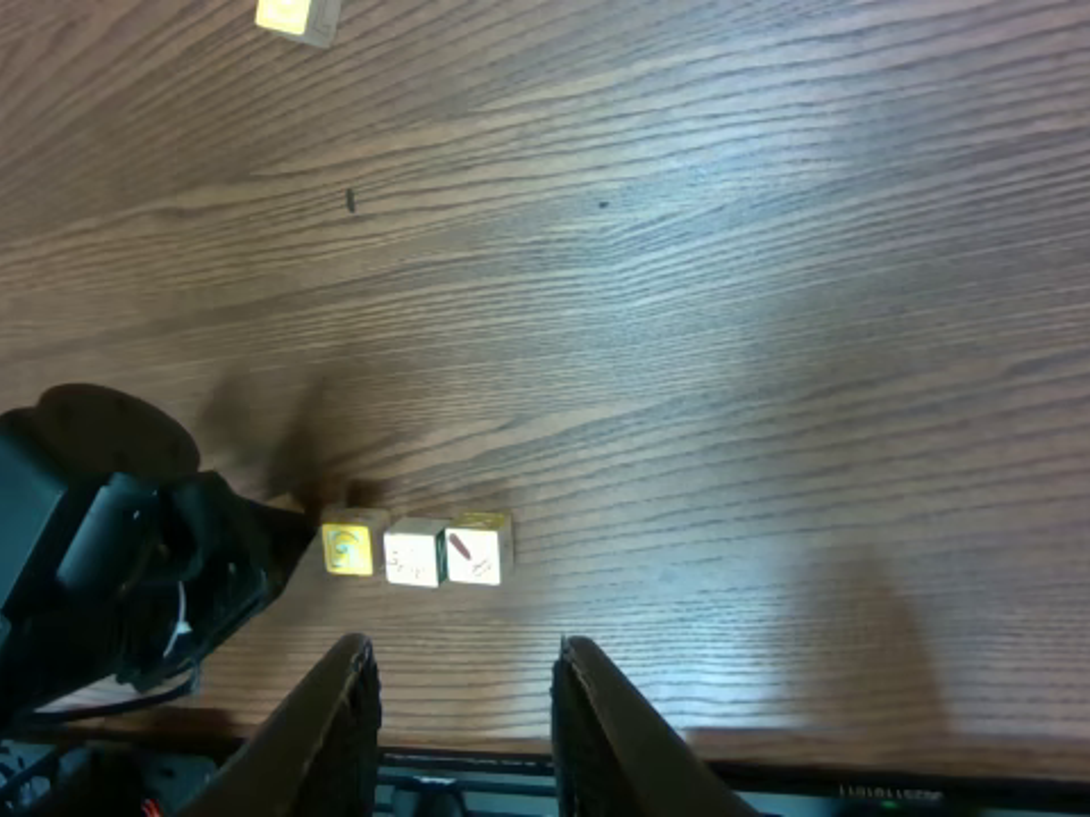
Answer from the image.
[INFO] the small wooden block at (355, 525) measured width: 34 mm
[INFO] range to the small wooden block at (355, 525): 421 mm
